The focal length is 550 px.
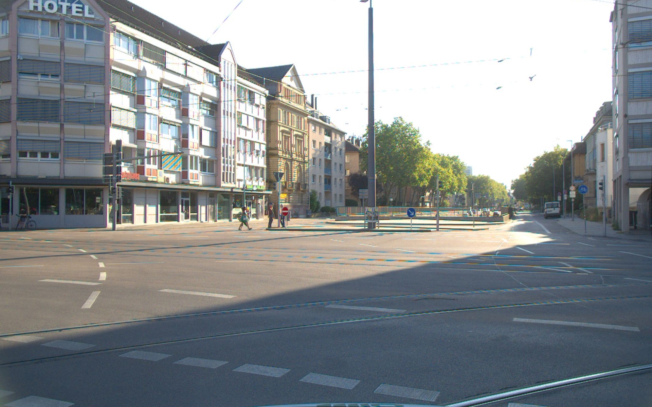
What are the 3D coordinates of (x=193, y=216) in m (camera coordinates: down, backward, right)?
(1.71, -58.64, -14.71)

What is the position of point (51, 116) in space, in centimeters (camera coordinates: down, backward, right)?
(-629, -4311, -2201)

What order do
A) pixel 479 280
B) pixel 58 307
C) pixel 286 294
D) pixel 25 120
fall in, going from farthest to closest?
pixel 25 120 > pixel 479 280 > pixel 286 294 > pixel 58 307

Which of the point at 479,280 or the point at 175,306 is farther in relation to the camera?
the point at 479,280

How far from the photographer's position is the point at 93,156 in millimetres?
44230

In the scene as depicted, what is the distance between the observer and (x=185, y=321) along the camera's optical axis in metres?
7.42

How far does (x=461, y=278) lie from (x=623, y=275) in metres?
3.92

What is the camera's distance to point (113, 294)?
30.4 feet

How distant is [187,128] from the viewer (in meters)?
55.3

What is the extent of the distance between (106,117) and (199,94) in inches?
544

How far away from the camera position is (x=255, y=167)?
7085 centimetres

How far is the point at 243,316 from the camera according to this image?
7.65 meters

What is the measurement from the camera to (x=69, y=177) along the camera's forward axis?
43067mm

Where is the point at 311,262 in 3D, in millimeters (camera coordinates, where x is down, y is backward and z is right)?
(1667, -15395, -561)

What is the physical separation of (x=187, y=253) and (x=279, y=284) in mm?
8800

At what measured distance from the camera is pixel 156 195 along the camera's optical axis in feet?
168

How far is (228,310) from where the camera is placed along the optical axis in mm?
8111

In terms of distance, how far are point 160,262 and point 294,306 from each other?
7.89 metres

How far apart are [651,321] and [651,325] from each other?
1.03 ft

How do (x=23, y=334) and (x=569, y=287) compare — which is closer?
(x=23, y=334)

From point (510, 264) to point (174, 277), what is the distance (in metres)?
8.93

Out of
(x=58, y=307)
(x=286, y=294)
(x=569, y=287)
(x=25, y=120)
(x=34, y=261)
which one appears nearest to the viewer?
(x=58, y=307)

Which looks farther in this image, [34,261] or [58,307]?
[34,261]
